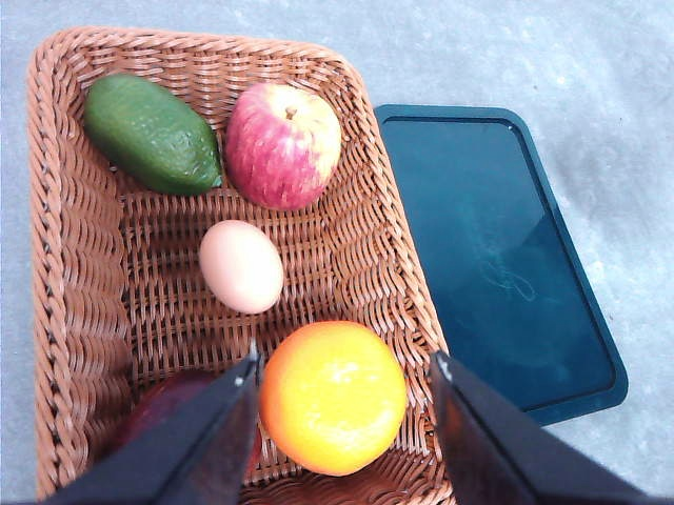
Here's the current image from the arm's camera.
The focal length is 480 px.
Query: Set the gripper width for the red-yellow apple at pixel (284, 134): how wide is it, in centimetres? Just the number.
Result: 6.8
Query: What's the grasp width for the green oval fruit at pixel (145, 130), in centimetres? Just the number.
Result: 5.2
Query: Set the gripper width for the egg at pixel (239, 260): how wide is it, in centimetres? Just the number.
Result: 4.3
